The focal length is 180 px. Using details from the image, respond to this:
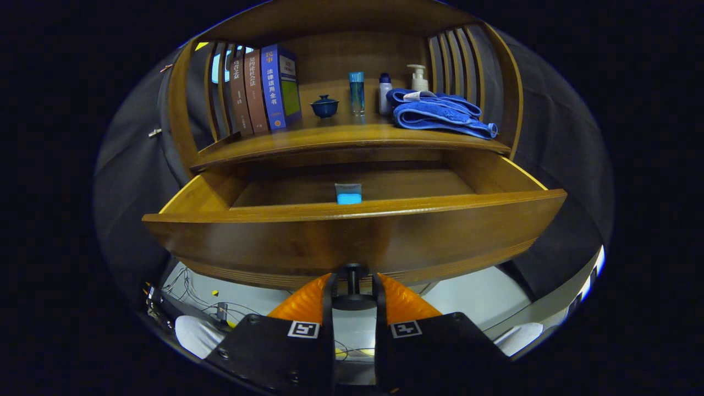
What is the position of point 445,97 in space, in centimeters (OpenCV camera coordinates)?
(15.6, -21.6, 23.1)

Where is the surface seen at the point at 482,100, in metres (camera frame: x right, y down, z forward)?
(0.247, -0.237, 0.226)

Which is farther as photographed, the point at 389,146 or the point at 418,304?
the point at 389,146

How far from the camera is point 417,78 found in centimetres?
34.0

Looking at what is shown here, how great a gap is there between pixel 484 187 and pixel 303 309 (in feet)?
1.12

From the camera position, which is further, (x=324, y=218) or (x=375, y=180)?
(x=375, y=180)

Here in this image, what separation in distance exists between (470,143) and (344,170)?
0.26 metres

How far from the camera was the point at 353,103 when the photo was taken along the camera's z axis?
38.5 cm

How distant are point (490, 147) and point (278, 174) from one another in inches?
17.04

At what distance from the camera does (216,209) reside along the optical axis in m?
0.26

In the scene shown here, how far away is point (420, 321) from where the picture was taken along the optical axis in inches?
2.48

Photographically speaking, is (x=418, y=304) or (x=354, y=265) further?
(x=354, y=265)

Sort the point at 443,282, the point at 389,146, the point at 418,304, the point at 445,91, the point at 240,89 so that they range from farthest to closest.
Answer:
the point at 443,282
the point at 445,91
the point at 240,89
the point at 389,146
the point at 418,304

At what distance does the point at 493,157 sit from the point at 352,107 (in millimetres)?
349

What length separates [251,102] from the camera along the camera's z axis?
28.8 cm

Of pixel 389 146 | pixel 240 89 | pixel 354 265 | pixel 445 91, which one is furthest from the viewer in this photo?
pixel 445 91

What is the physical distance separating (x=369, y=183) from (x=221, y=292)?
1154 mm

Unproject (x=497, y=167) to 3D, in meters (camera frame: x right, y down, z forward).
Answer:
(0.231, -0.071, 0.221)

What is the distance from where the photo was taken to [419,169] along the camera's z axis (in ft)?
1.24

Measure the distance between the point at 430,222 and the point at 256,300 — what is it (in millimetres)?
1036

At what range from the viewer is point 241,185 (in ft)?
1.12

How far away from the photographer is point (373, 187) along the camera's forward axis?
324 mm

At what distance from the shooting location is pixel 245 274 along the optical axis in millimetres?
145
